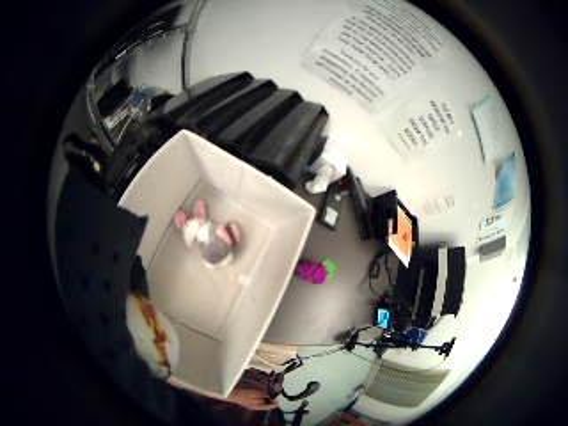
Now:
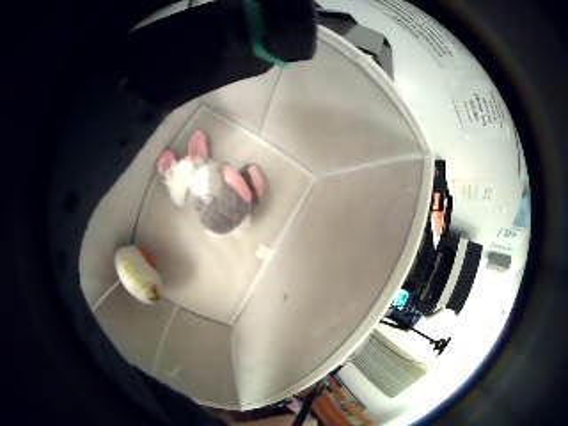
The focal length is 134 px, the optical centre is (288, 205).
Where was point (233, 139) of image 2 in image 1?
[221, 203]
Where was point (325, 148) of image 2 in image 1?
[272, 211]
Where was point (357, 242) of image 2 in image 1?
[281, 259]
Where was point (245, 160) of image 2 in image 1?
[230, 217]
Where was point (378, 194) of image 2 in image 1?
[292, 235]
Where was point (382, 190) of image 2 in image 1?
[294, 233]
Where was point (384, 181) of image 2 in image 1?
[296, 228]
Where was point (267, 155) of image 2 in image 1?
[243, 213]
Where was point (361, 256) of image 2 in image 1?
[281, 264]
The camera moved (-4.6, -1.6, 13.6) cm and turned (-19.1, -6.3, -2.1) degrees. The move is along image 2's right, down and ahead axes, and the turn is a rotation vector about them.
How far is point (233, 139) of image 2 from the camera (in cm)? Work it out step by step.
Match in image 1: (221, 203)
Lens distortion: too large to triangulate
Estimated depth ≈ 18.6 cm
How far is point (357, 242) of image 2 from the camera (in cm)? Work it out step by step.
Match in image 1: (281, 259)
Lens distortion: too large to triangulate
Estimated depth ≈ 10.3 cm
